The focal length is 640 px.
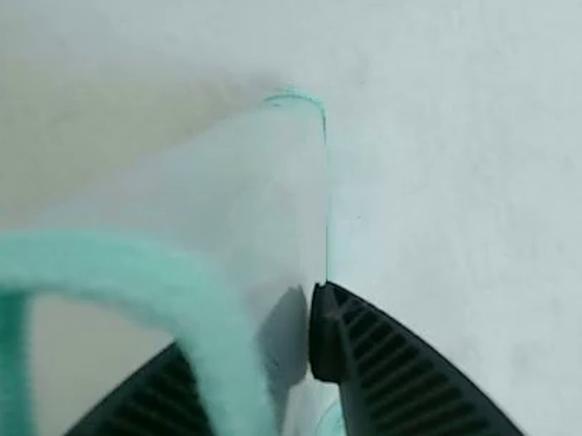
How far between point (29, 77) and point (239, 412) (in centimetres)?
23.2

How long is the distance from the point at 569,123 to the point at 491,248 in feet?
0.208

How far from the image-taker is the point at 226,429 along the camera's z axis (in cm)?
10.2

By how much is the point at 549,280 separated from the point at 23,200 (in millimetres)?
233

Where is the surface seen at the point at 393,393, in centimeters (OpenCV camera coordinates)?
(1.6, 2.8, 10.2)

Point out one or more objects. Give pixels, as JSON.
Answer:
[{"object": "clear pouch", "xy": [245, 192]}, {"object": "teal zip band", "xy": [189, 300]}]

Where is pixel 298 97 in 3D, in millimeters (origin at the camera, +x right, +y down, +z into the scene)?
(3, -52, 279)

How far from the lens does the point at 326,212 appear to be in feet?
0.899

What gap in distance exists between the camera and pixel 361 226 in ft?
0.921

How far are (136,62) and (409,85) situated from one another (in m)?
0.118

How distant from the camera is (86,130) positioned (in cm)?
28.8

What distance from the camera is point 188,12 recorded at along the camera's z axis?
281 mm

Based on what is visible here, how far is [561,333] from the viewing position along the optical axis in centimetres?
27.8

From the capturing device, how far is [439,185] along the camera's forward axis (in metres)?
0.277

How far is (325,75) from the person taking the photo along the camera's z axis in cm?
27.8

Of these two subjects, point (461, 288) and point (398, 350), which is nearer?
point (398, 350)
